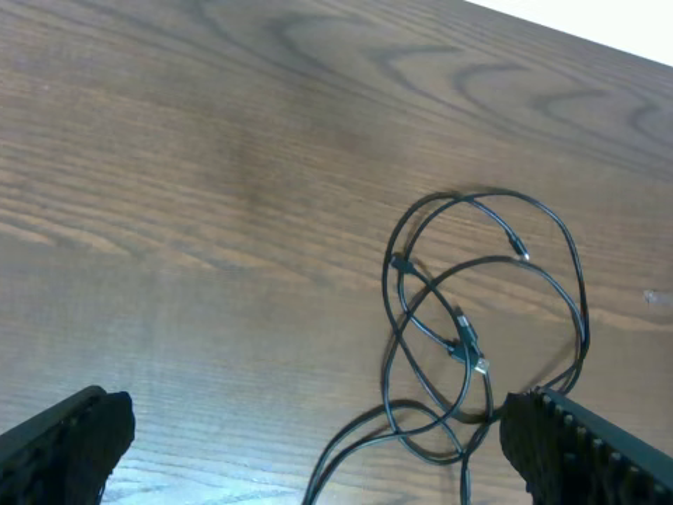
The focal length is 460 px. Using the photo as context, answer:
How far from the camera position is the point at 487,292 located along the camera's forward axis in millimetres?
475

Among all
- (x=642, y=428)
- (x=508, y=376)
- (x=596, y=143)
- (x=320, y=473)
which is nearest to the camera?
(x=320, y=473)

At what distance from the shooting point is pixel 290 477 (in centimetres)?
39.4

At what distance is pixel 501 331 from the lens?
0.472 m

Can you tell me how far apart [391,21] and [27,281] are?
437 mm

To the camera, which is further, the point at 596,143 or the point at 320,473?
the point at 596,143

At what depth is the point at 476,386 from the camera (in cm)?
45.5

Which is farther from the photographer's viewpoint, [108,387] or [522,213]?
[522,213]

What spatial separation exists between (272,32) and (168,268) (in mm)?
256

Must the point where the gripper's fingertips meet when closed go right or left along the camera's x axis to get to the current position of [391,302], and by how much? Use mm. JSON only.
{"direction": "right", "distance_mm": 58}

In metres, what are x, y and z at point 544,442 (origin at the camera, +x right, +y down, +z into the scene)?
(0.034, 0.031, 0.075)

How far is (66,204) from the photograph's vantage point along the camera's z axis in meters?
0.378

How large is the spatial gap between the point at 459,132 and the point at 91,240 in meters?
0.379

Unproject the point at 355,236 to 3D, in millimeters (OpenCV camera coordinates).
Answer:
(18, -16, 445)

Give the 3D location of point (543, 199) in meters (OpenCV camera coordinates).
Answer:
(0.229, -0.058, 0.513)

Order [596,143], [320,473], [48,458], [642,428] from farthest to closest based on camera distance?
[596,143] > [642,428] > [320,473] > [48,458]

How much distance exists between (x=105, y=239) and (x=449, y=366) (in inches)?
13.34

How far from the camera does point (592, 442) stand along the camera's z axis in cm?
7.2

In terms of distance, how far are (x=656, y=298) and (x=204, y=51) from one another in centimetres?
56.4

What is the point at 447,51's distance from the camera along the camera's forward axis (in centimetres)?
50.9

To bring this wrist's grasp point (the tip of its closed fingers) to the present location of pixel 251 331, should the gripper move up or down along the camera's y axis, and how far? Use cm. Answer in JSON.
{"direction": "down", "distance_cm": 3.7}

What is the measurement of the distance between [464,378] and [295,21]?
0.396 m

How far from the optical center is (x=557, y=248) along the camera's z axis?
1.665 feet

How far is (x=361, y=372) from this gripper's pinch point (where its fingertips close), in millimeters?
341

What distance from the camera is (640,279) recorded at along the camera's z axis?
0.532 m

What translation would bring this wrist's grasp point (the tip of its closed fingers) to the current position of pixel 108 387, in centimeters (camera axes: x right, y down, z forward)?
(-18.3, 7.7, 27.0)

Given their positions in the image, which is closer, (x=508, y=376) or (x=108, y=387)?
(x=108, y=387)
